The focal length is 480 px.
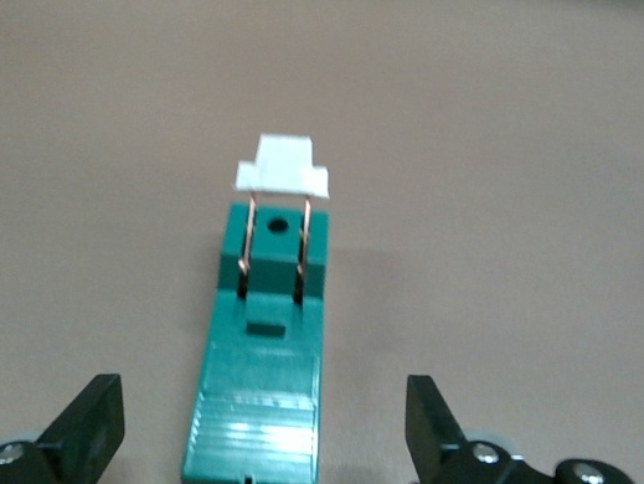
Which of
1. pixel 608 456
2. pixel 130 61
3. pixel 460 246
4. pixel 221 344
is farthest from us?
pixel 130 61

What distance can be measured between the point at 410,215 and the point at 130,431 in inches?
6.72

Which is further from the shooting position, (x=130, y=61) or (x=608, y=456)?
(x=130, y=61)

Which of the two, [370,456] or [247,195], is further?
[247,195]

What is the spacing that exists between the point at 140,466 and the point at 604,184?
296 mm

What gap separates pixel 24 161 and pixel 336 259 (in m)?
0.181

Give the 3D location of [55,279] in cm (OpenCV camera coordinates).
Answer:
(-12.2, 1.7, 21.5)

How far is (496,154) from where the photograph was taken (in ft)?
1.007

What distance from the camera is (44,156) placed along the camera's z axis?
0.262 meters

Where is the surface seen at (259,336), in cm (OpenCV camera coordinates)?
(-2.3, 3.5, 17.7)

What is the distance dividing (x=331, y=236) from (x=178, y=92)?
152 millimetres

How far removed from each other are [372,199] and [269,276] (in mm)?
107

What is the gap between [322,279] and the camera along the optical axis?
7.25 inches

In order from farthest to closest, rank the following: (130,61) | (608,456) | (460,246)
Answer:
(130,61) → (460,246) → (608,456)

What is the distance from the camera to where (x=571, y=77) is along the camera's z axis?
378 mm

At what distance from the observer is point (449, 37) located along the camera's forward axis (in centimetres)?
39.9

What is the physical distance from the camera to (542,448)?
194 millimetres

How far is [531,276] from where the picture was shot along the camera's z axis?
248 millimetres

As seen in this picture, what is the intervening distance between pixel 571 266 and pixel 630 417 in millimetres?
78

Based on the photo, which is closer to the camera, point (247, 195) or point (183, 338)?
point (183, 338)

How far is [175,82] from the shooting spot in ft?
1.043

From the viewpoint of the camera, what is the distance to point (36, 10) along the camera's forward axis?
1.172 feet

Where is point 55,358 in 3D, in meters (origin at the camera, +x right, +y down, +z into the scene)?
(-0.109, 0.047, 0.193)
